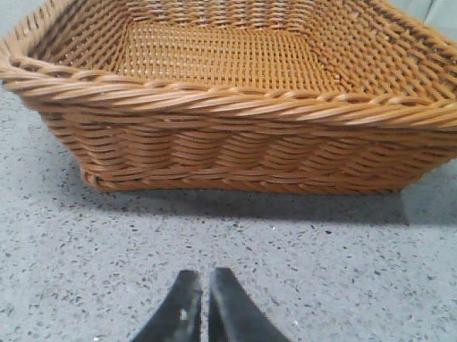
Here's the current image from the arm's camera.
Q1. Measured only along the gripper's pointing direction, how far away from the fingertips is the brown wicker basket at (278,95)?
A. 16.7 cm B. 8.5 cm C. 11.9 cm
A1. B.

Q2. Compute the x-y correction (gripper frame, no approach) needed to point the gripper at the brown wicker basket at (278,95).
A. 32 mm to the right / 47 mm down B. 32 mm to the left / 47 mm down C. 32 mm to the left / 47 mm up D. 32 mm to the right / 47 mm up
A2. D.

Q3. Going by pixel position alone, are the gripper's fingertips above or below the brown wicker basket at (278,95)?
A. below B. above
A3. A.

